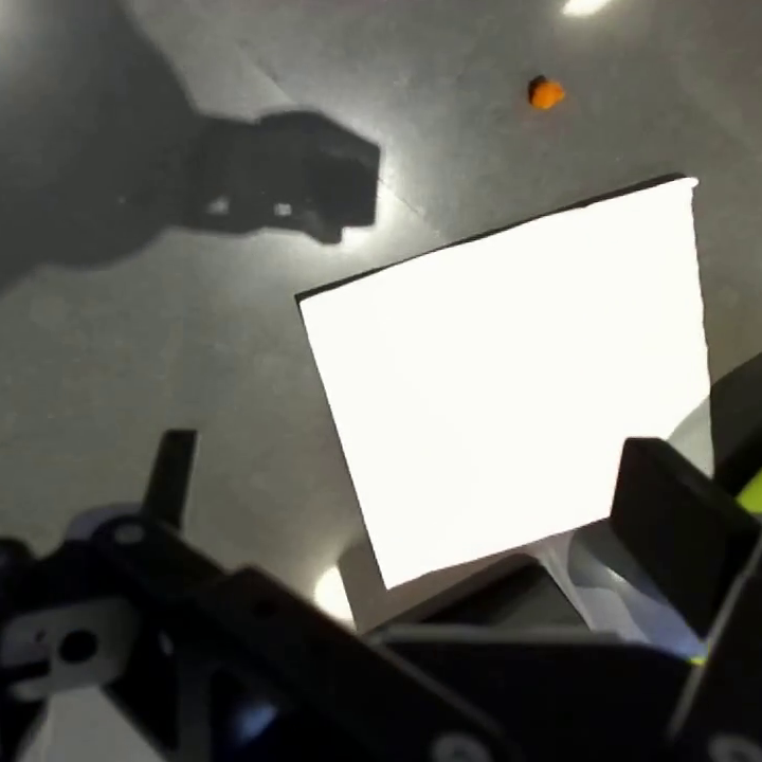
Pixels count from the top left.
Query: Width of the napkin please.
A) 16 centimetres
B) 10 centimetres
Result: A) 16 centimetres
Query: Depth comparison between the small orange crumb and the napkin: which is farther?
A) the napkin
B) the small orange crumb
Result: A) the napkin
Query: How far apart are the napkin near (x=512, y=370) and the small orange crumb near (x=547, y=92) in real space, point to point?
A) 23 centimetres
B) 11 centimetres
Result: B) 11 centimetres
